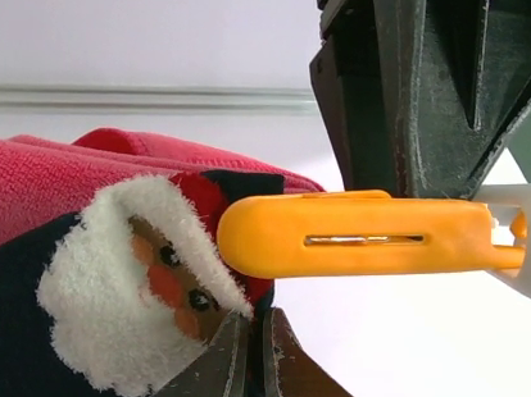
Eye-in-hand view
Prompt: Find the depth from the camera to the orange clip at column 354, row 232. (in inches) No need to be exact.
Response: The orange clip at column 354, row 232 has a depth from the camera of 4 in.

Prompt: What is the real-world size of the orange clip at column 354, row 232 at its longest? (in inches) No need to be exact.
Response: The longest side of the orange clip at column 354, row 232 is approximately 2 in.

